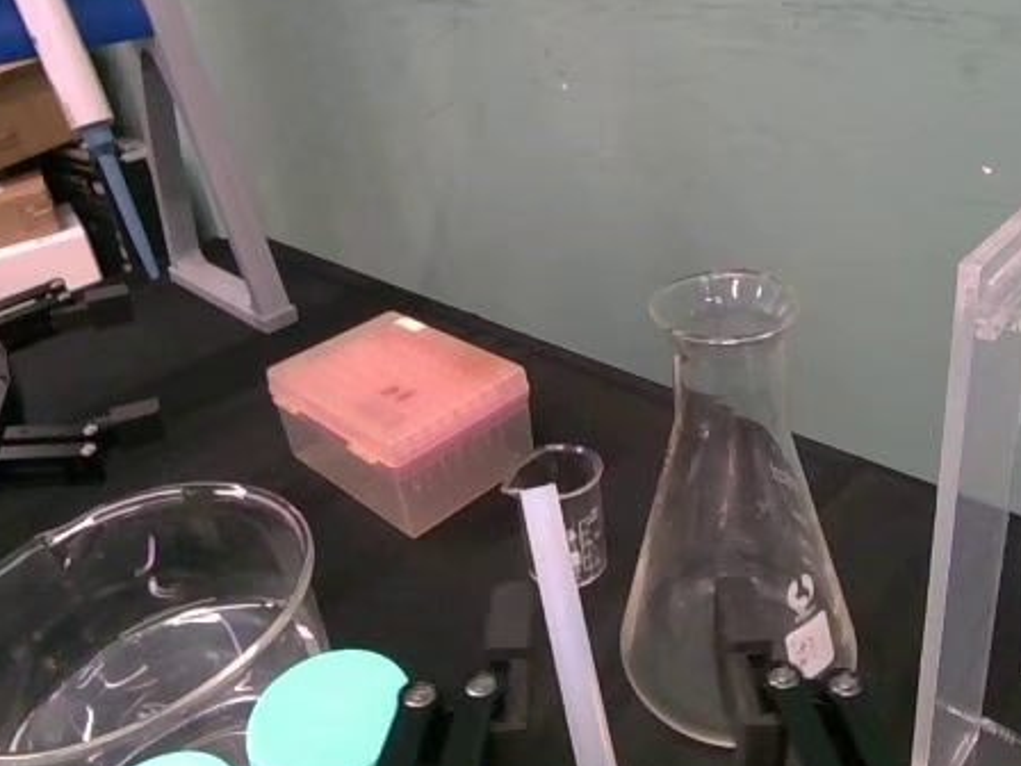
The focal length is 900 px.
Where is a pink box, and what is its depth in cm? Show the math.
Position in the image: (409, 416)
Opposite edges: (345, 488), (450, 337)
Size in pixels = √((450 − 345)² + (488 − 337)²) = 184 px
Actual size ≈ 9.3 cm
Distance from the camera = focal length × actual size ÷ size in pixels = 900 × 9.3 ÷ 184 = 45.5 cm
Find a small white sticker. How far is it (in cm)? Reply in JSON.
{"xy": [807, 644], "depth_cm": 29.1}
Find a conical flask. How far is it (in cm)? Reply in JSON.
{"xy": [732, 514], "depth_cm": 28.4}
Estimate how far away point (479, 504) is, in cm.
43.8
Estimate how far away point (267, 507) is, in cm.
26.2
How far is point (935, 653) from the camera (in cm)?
23.6
